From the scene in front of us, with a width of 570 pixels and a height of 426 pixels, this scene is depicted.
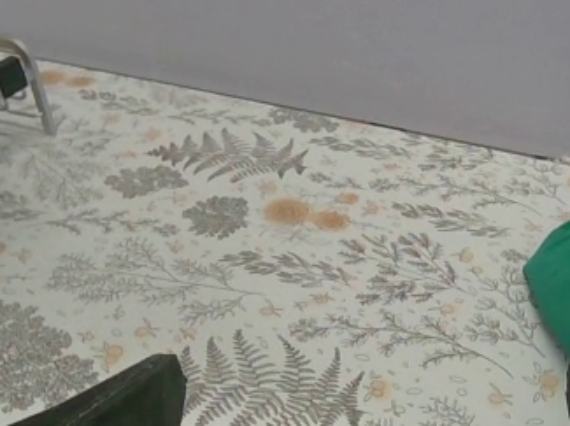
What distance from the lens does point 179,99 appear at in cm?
79.3

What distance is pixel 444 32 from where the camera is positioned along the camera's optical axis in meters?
0.689

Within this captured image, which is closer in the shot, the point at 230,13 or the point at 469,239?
the point at 469,239

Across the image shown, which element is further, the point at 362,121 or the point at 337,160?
the point at 362,121

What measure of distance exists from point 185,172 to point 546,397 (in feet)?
1.273

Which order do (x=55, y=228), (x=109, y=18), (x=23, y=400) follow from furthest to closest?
(x=109, y=18), (x=55, y=228), (x=23, y=400)

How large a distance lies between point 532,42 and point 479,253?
0.775 ft

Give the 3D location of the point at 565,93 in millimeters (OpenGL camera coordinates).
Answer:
(279, 120, -668)

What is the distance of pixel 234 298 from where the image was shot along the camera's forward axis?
1.706 feet

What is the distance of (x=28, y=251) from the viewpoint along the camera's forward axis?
0.575m

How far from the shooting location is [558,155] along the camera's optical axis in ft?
2.305

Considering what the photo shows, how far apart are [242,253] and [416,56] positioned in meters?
0.298

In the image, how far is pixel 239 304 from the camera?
51.4cm

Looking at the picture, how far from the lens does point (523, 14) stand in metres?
0.647

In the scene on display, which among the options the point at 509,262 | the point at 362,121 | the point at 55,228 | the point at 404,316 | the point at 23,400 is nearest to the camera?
the point at 23,400

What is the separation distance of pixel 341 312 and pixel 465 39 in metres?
0.335

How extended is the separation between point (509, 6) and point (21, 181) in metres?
0.478

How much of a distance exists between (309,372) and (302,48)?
1.377 feet

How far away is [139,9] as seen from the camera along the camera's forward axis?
0.832 metres

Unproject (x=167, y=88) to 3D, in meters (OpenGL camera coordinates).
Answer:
(-0.129, 0.138, -0.814)

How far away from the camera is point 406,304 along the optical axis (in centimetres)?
50.7

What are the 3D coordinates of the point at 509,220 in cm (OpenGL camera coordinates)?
(19.8, -0.6, -59.1)

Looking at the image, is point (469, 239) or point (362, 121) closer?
point (469, 239)
